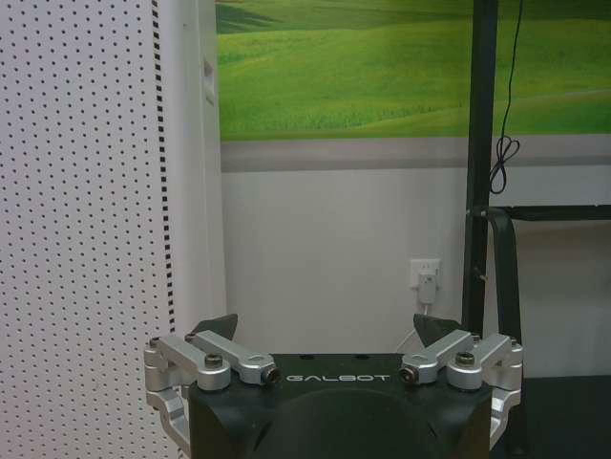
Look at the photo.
Query: Between pixel (202, 42) and pixel (314, 222), what's the distance (inches)? No need to be exact.
Result: 22 in
Query: Compute the depth of pixel (288, 167) in camera coordinates. I need it in inches. No need to be exact.
Result: 42 in
Query: Find the depth of pixel (314, 222). I need it in inches. No need to be exact.
Result: 42 in
Query: is pixel (415, 233) nearer to camera compared to pixel (158, 102)
Answer yes or no.
Result: no
Query: If you measured from the camera, would pixel (202, 42) or pixel (152, 274) be closer?
Result: pixel (152, 274)
Query: What distance separates pixel (120, 437) from the camera (inches)? No need to be exact.
Result: 23 in
